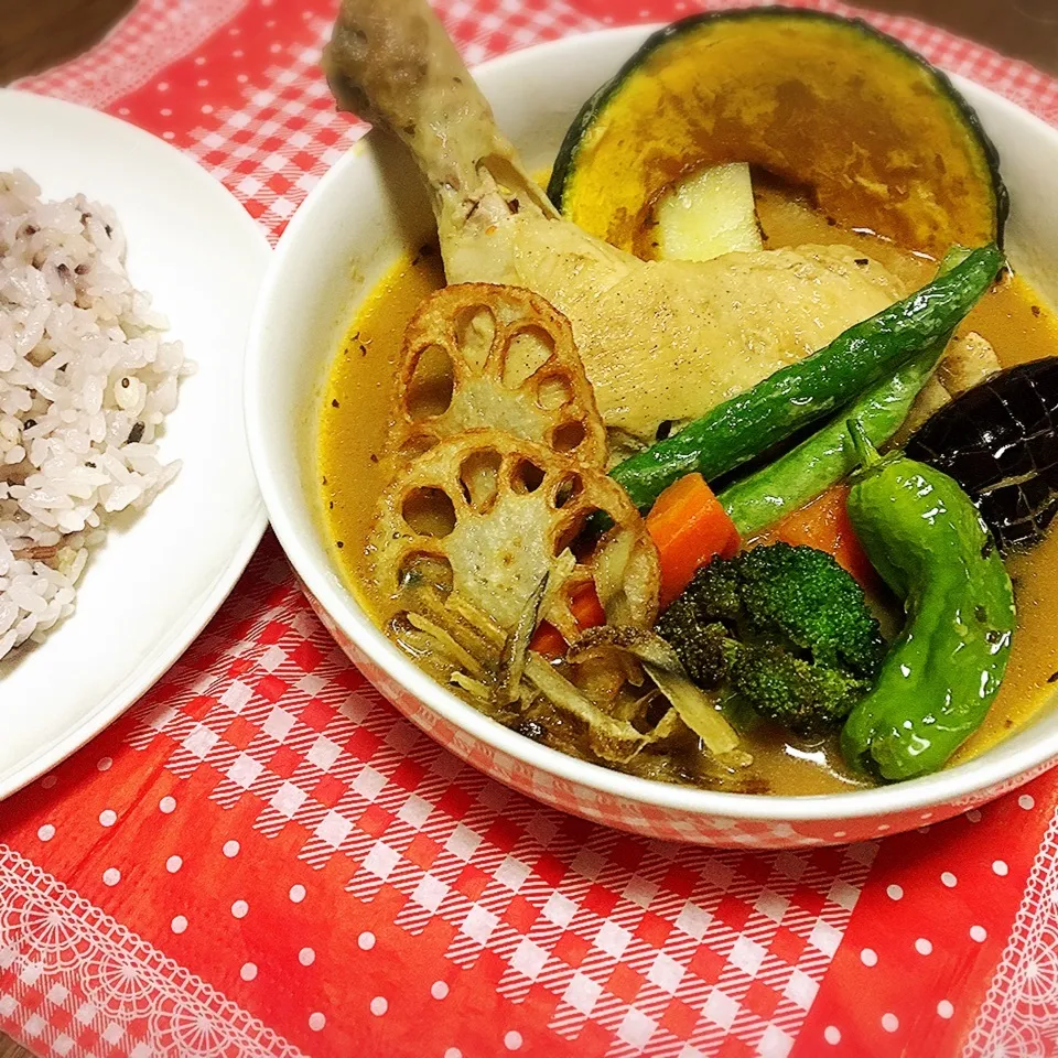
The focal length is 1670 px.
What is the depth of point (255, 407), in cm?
33.3
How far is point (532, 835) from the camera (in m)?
0.34
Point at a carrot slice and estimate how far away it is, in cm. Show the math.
Position in the image: (689, 532)
Opposite edges: (667, 605), (700, 474)
Size in pixels = √((700 - 667)² + (605 - 474)²) = 135 px
Actual size ≈ 2.7 cm
Distance = focal length · actual size / size in pixels = 1670 · 2.7 / 135 = 33.4 cm
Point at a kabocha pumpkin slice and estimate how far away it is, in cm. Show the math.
Position in the image: (784, 130)
Opposite edges: (579, 117), (992, 147)
Size in pixels = √((992 - 579)² + (147 - 117)²) = 414 px
Actual size ≈ 9.5 cm
Distance = focal length · actual size / size in pixels = 1670 · 9.5 / 414 = 38.3 cm
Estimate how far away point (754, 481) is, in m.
0.34
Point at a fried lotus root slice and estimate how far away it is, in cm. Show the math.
Position in the image: (516, 531)
Opposite edges: (379, 500), (657, 567)
Size in pixels = √((657 - 379)² + (567 - 500)²) = 286 px
Actual size ≈ 5.5 cm
Distance = focal length · actual size / size in pixels = 1670 · 5.5 / 286 = 32.1 cm
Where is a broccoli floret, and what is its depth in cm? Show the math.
Position in the image: (779, 634)
Opposite edges: (680, 596), (876, 671)
Size in pixels = √((876 - 680)² + (671 - 596)²) = 210 px
Actual size ≈ 3.9 cm
Distance = focal length · actual size / size in pixels = 1670 · 3.9 / 210 = 31.0 cm
